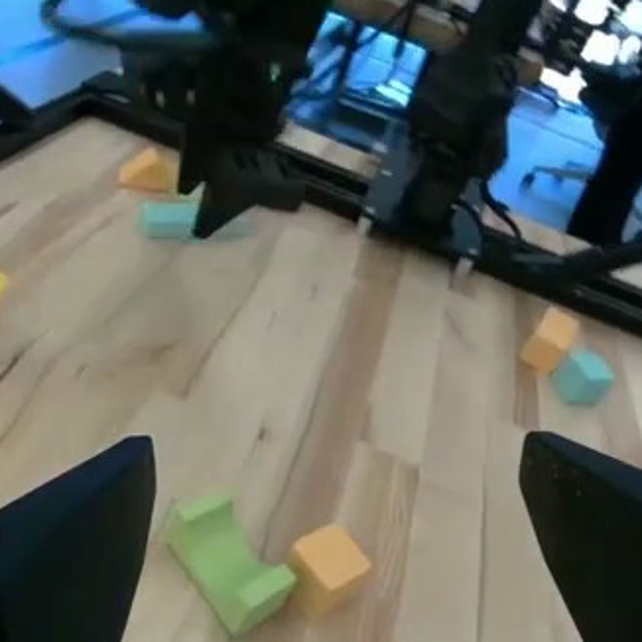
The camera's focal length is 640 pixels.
> Tapping the orange cube @ (x=331, y=560) on its left side as the camera sees it: will that move the orange cube @ (x=331, y=560) away from the green block @ (x=231, y=564)?
yes
> Would a leftward swipe starting at the green block @ (x=231, y=564), as seen by the camera, head toward the orange cube @ (x=331, y=560)?
no
